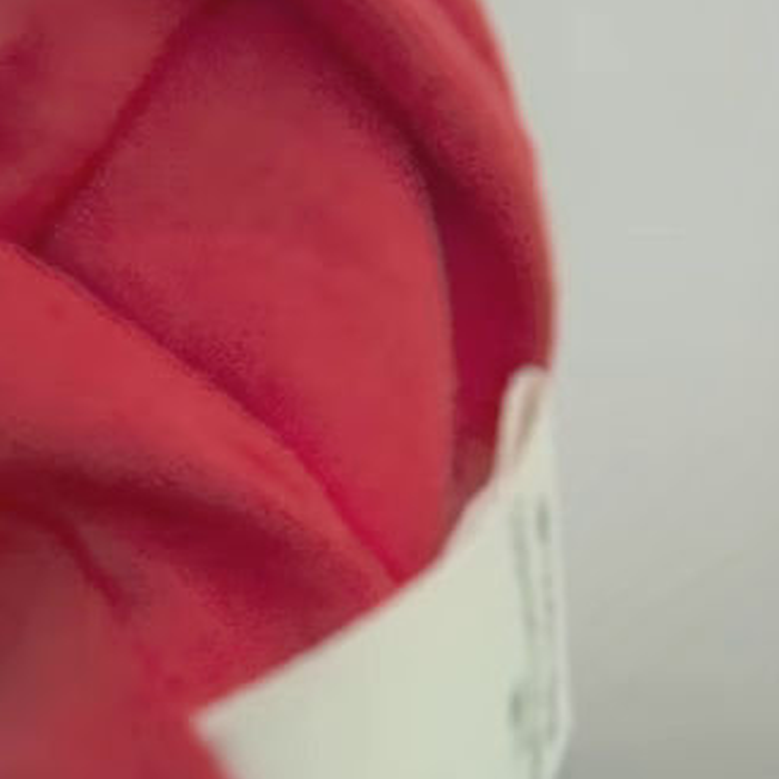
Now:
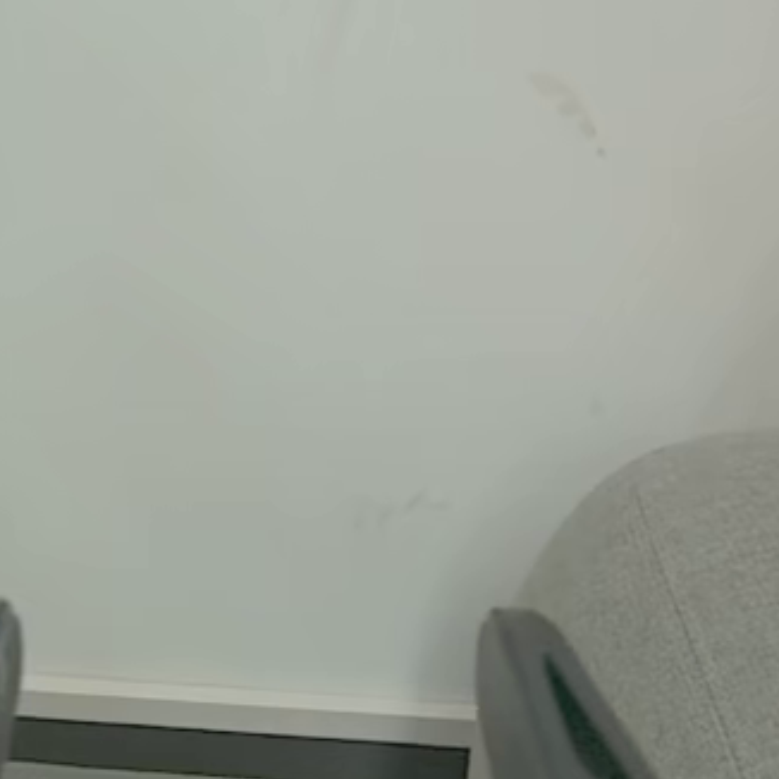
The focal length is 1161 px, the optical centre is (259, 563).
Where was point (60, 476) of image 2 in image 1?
out of view
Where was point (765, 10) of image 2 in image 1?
[589, 426]
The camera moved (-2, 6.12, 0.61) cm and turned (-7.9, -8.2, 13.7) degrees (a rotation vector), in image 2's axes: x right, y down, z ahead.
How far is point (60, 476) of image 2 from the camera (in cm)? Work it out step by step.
In image 1: out of view, so can't triangulate
Depth by eye ~ 67.3 cm
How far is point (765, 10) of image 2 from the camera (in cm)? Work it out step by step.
In image 1: (589, 426)
Lens distortion: too large to triangulate
Depth by eye ~ 51.1 cm
